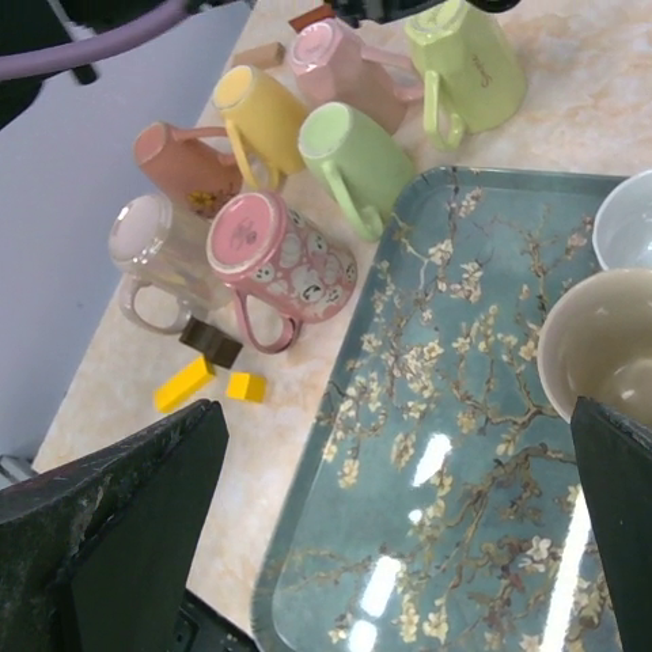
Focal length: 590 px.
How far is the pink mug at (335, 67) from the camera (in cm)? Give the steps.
Actual span: about 12.5 cm
Edges: (293, 44), (406, 106)
Span in the image = sqrt((406 - 293)^2 + (106 - 44)^2) = 129 px
Depth = focal length * actual span / span in the image = 590 * 12.5 / 129 = 57.2 cm
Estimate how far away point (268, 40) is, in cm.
77.4
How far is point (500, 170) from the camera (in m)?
0.518
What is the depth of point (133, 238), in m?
0.553
